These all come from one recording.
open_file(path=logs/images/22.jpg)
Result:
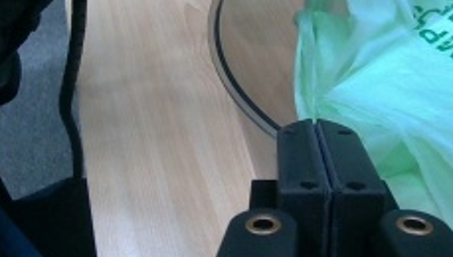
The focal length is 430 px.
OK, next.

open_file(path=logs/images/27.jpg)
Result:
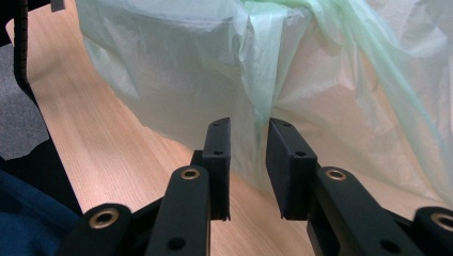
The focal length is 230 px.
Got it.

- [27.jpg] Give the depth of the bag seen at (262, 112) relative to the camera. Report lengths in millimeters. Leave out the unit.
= 116
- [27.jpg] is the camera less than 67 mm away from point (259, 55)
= No.
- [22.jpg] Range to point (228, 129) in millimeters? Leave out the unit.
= 335
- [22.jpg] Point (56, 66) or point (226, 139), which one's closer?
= point (226, 139)
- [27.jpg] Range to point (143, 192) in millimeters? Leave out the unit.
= 217
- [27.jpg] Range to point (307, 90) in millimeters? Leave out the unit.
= 139
